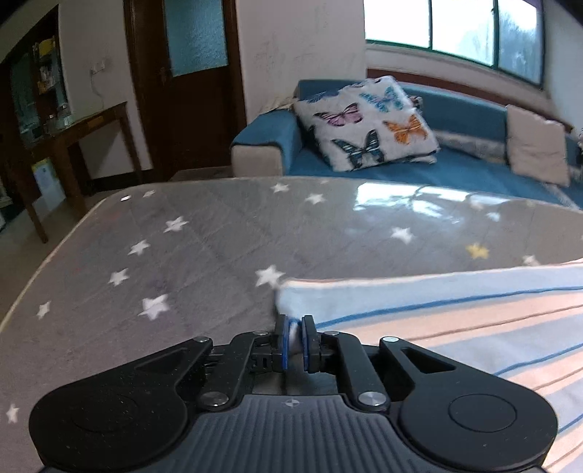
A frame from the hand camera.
For pixel (473, 168) and the striped cloth at (456, 328), which is farther from the camera? Return JSON.
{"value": "pixel (473, 168)"}

For pixel (349, 241) and pixel (79, 123), which is farther from the camera? Return JSON.
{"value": "pixel (79, 123)"}

For pixel (123, 115) and the grey star-patterned table cover at (204, 247), which is farther from the camera? Return JSON.
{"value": "pixel (123, 115)"}

For pixel (346, 44) and pixel (421, 67), which is farther from the camera? Return JSON.
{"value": "pixel (421, 67)"}

